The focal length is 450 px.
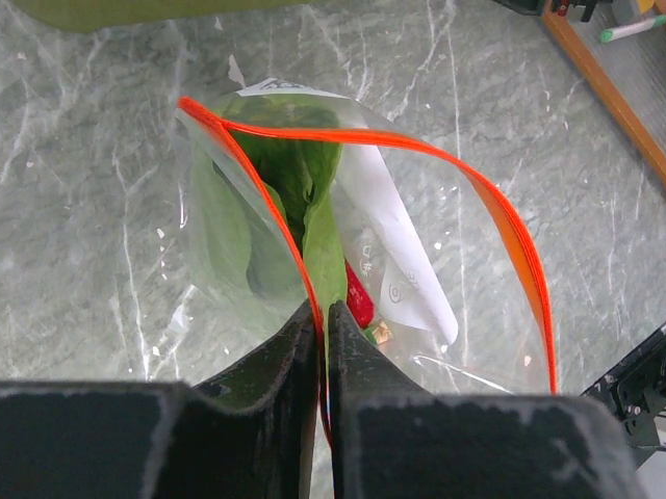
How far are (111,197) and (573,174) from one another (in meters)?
0.463

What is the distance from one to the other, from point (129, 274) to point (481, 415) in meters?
0.316

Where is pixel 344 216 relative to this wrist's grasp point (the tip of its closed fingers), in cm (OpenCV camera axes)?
(0.8, -3.2, 4.4)

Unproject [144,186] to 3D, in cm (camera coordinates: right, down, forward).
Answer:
(-13.2, -4.4, 31.7)

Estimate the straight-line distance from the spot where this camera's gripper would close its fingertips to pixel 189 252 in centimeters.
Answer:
20.5

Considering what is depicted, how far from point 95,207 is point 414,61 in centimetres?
29.8

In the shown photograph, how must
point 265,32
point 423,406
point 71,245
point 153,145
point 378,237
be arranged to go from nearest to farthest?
point 423,406
point 378,237
point 71,245
point 153,145
point 265,32

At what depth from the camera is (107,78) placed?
31.1 centimetres

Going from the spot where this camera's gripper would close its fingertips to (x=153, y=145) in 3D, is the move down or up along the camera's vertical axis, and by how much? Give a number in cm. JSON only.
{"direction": "up", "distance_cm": 9.3}

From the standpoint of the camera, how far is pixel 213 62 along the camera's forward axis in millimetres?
341

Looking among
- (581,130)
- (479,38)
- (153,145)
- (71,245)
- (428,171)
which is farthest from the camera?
(581,130)

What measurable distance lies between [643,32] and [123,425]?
2.304ft

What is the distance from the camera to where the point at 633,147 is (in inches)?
21.30

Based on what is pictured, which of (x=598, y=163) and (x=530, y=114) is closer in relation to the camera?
(x=530, y=114)

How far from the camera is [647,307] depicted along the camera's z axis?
53.9 cm

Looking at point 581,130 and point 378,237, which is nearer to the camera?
point 378,237

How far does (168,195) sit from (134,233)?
3.5 centimetres

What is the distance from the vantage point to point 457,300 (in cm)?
42.1

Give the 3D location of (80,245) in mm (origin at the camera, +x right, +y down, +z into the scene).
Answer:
(-167, -2, 300)

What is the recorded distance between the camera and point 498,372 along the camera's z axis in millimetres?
439

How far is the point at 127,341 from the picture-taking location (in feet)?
1.011

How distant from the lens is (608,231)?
1.691 ft

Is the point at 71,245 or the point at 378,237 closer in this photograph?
the point at 378,237

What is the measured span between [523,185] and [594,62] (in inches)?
6.72

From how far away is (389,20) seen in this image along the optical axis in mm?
406

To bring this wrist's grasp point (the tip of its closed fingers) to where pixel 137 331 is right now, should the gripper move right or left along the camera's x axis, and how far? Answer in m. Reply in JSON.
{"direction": "left", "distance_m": 0.132}

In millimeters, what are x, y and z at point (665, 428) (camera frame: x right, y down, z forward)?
(408, 220, 534)
